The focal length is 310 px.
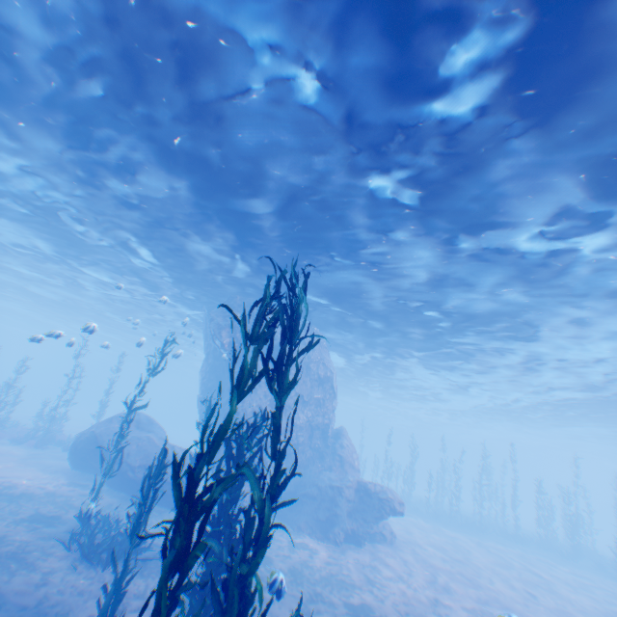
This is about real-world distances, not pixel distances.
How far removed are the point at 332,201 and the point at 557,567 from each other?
99.7 feet

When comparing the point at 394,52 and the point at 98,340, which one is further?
the point at 98,340

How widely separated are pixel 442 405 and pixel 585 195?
4036 centimetres

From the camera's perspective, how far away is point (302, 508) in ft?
59.9

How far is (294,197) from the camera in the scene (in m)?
11.5

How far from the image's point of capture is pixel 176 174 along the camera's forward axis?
11688mm

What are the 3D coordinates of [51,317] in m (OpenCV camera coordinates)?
(-38.34, 1.37, 46.03)

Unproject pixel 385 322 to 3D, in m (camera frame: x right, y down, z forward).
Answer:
(5.12, 0.93, 20.61)

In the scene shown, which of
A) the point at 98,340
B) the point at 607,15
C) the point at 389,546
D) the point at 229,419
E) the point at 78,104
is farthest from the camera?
the point at 98,340

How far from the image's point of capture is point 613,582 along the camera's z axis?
21516 mm

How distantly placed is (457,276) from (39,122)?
17206 mm

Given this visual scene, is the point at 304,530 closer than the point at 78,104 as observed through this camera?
No

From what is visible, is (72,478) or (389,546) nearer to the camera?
(72,478)

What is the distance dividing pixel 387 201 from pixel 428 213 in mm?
1542

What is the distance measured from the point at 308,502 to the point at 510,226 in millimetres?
17580

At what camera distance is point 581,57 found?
612 cm

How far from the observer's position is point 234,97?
8430 mm

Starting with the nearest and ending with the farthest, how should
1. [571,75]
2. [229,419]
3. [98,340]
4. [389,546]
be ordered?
[229,419], [571,75], [389,546], [98,340]

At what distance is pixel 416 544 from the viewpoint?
19.7 metres

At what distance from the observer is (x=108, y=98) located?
9305mm

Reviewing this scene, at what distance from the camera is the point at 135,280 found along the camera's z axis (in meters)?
23.4

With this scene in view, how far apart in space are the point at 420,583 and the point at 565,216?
51.4 feet

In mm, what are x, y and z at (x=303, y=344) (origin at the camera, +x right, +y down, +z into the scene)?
(-401, 2732, 23312)
